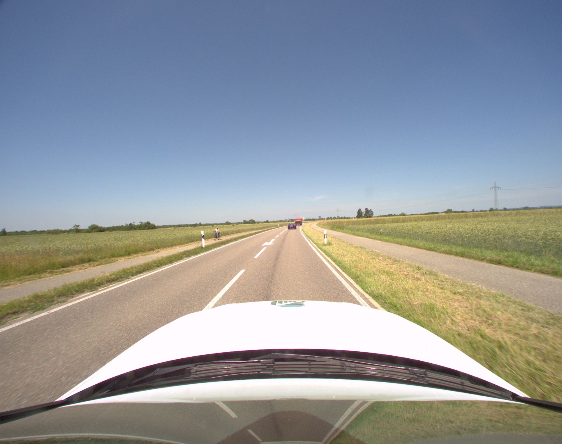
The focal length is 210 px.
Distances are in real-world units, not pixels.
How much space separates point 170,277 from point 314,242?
1048 cm

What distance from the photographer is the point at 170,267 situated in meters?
7.27

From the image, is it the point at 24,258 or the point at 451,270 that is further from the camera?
the point at 24,258

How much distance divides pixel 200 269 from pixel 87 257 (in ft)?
32.1

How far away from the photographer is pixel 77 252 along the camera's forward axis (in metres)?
12.5

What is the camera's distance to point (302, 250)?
11.2 m

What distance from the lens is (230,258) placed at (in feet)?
29.2

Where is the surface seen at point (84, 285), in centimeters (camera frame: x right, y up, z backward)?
(-494, -158, -519)

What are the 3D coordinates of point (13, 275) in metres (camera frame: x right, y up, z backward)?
(-11.24, -2.24, -8.72)

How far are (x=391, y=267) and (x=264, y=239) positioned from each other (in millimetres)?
13339

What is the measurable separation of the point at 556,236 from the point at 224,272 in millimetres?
12145

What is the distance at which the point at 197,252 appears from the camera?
10846mm

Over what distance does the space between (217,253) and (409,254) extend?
9085 millimetres

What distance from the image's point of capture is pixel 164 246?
1967cm

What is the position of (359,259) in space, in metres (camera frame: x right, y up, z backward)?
(2.82, -1.44, -7.92)

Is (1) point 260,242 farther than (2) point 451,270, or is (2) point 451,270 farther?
(1) point 260,242

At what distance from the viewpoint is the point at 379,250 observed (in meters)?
11.3

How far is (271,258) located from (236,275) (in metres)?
2.88

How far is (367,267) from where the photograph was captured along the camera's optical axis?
6382 mm

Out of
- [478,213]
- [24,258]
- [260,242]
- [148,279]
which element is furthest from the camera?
[478,213]

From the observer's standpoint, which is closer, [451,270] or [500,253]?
[451,270]

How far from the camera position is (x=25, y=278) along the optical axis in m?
8.59

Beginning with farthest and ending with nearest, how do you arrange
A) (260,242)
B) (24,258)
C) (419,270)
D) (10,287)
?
1. (260,242)
2. (24,258)
3. (10,287)
4. (419,270)
